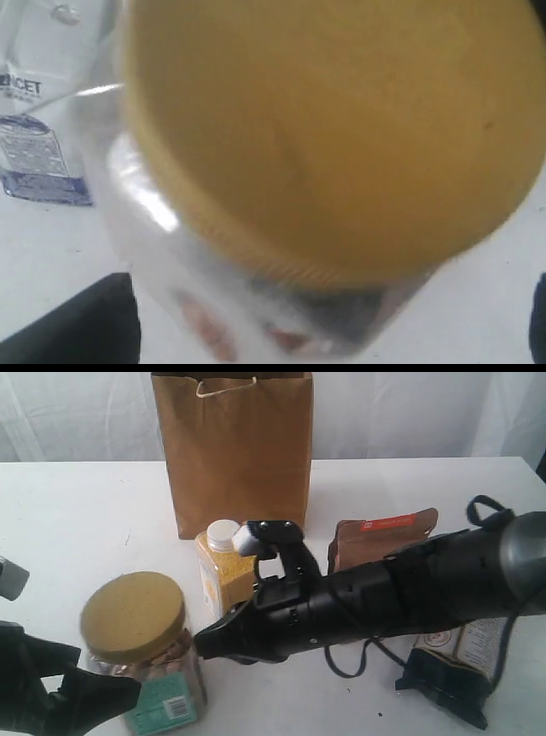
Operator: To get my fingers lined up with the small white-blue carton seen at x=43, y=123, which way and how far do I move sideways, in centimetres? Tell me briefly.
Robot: It comes to 9.1 cm to the left.
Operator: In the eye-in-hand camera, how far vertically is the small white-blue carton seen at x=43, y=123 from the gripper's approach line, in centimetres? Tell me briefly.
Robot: I'd say 3.0 cm up.
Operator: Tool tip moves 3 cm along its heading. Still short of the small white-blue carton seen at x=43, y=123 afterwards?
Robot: yes
